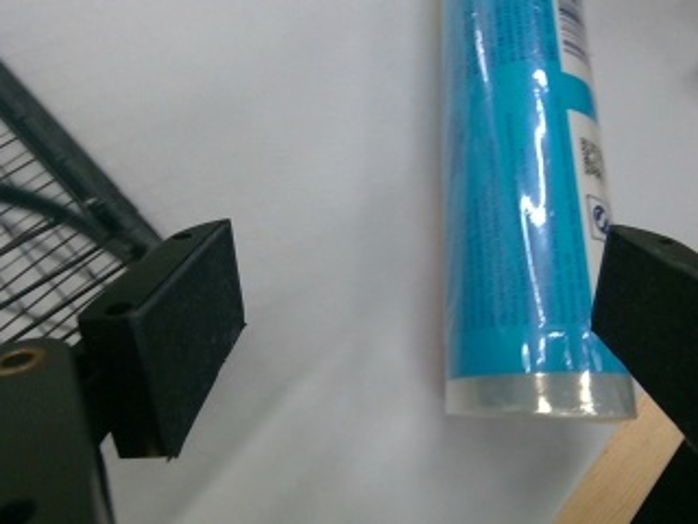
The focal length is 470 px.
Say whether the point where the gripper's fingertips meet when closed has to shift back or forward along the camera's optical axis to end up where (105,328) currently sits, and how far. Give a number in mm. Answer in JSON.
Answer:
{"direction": "back", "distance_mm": 42}

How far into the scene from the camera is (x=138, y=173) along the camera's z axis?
8.12 inches

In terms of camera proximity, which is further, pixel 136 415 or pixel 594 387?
pixel 594 387

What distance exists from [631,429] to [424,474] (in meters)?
0.087

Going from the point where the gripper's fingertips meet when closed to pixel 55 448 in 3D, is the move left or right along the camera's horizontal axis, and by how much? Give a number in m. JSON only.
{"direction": "left", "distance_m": 0.052}

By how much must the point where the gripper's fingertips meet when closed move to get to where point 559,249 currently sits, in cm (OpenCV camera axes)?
(4.7, -1.0, 3.1)

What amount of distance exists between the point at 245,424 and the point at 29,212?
0.391 ft

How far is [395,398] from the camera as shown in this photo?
0.185 meters

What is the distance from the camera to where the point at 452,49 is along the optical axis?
185mm

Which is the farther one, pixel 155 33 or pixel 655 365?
pixel 155 33

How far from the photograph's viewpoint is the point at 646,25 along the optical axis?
243mm

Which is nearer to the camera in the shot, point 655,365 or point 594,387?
point 655,365

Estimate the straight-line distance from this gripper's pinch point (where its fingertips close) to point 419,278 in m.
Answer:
0.089

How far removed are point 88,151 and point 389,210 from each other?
0.131 m

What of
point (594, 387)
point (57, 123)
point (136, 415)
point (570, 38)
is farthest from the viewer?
point (57, 123)

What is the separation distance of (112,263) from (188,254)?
12.2cm

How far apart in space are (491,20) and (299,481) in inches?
7.34

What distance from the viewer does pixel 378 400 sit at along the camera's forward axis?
0.608 feet

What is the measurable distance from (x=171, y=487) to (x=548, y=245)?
157 millimetres

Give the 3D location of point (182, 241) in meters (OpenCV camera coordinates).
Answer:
(-0.031, -0.004, 0.092)

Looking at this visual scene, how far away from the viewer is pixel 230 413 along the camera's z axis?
183 mm

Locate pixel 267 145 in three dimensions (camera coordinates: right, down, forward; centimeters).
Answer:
(-3.6, -5.2, 21.5)

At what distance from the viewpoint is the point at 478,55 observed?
0.172 metres

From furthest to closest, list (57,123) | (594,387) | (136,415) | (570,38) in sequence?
(57,123) → (570,38) → (594,387) → (136,415)

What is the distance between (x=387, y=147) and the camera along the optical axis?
21.5 centimetres

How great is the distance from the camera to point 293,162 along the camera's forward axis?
213mm

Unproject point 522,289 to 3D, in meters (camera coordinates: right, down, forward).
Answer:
(0.054, 0.008, 0.143)
